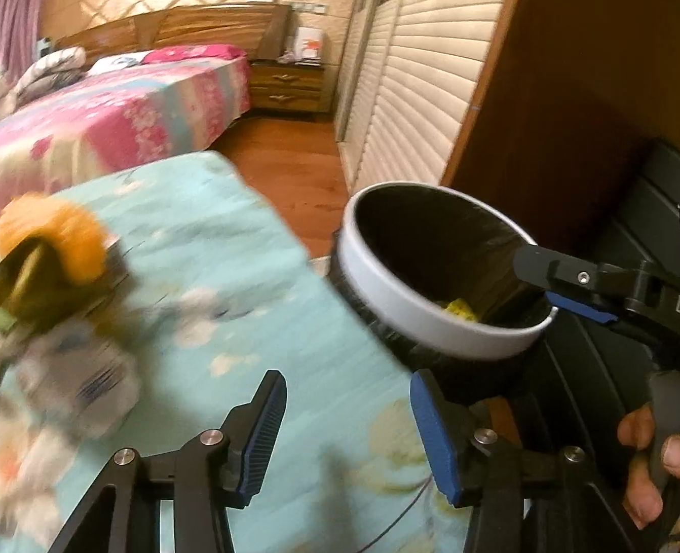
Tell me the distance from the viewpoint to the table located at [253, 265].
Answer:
about 22.0cm
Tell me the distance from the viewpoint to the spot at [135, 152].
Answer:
about 57.6cm
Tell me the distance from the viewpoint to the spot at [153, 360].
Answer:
about 15.4cm
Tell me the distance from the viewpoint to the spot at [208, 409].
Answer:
about 14.5cm
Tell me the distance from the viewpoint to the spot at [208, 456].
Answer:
about 6.6cm
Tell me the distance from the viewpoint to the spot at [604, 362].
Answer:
about 39.2cm
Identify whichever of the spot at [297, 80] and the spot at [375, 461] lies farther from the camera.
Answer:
the spot at [297, 80]
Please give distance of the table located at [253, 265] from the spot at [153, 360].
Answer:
about 9.6cm
